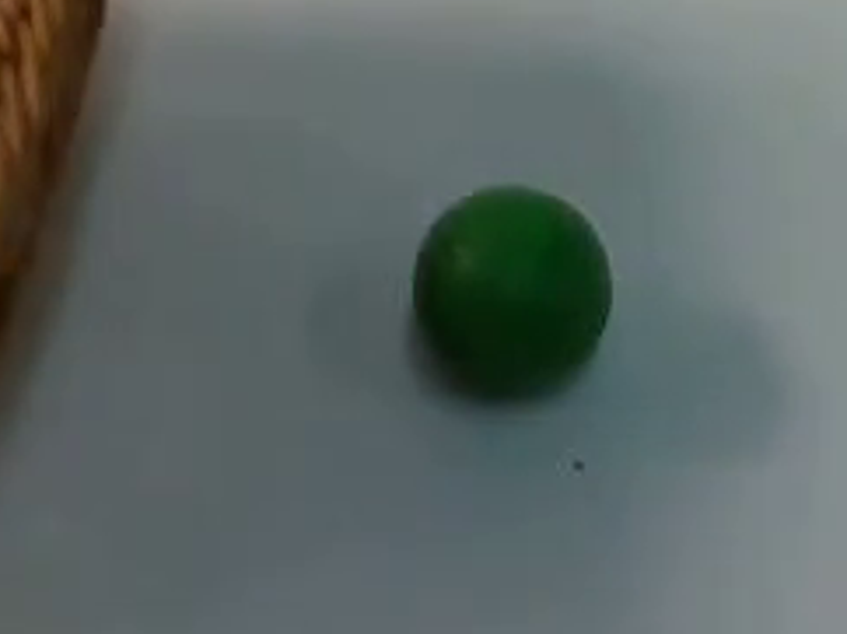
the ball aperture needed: 43 millimeters
